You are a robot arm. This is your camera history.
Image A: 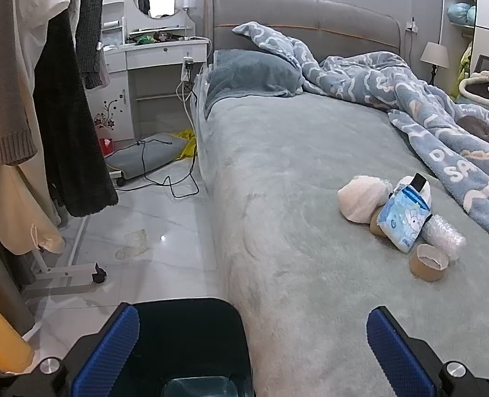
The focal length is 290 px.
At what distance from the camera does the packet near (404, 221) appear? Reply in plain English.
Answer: Estimated at 31.5 centimetres.
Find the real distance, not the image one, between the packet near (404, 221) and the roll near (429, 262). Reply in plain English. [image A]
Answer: About 6.7 centimetres.
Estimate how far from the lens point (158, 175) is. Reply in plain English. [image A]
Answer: I'd estimate 141.5 centimetres.
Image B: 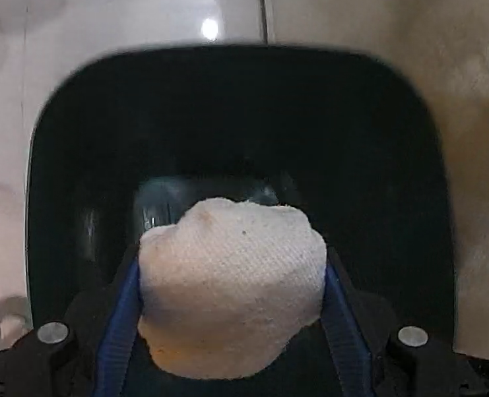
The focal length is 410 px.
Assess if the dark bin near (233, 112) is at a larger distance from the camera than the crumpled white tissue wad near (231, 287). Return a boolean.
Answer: true
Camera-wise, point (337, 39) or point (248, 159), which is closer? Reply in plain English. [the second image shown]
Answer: Closer: point (337, 39)
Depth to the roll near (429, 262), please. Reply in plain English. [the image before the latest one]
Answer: I'd estimate 26.4 centimetres.
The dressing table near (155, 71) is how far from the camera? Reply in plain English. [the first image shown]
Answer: I'd estimate 170.3 centimetres.
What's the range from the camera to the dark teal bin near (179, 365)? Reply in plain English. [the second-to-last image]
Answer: It's roughly 52.8 centimetres from the lens.
